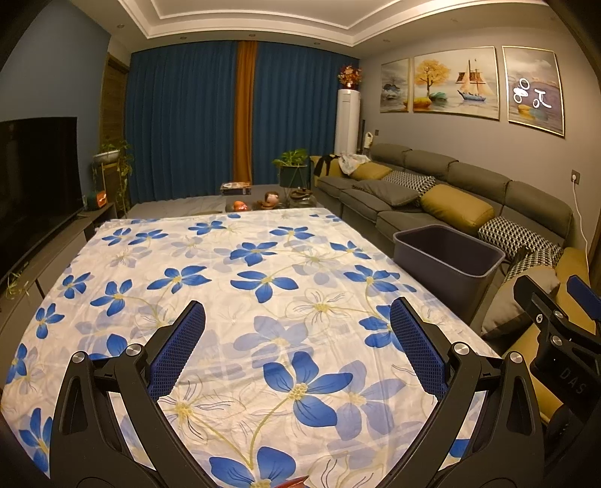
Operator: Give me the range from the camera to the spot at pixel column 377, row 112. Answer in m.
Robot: Around 2.858 m.
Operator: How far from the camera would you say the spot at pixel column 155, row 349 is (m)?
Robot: Around 0.067 m.
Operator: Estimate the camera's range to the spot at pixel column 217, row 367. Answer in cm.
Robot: Around 22.9 cm.
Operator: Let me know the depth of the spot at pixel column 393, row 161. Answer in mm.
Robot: Around 2479 mm.
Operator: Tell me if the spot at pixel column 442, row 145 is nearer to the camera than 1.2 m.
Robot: No.
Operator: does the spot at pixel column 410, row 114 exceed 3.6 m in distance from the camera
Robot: No.
